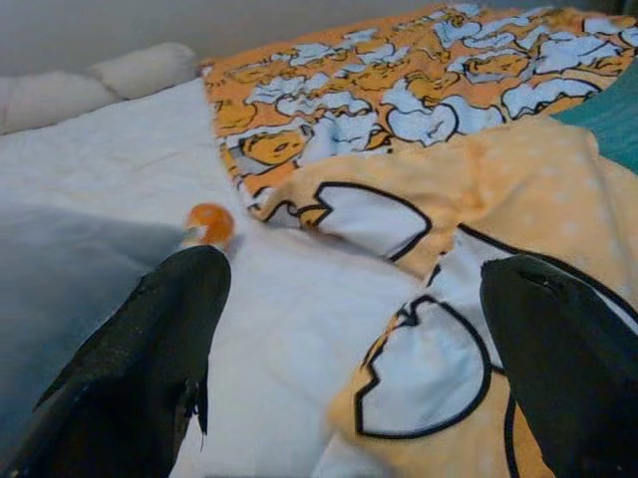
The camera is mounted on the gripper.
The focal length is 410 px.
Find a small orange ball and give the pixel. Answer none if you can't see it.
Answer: (211, 222)
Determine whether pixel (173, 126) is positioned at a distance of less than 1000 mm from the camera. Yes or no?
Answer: yes
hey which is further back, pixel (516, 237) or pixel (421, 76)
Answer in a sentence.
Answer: That's pixel (421, 76).
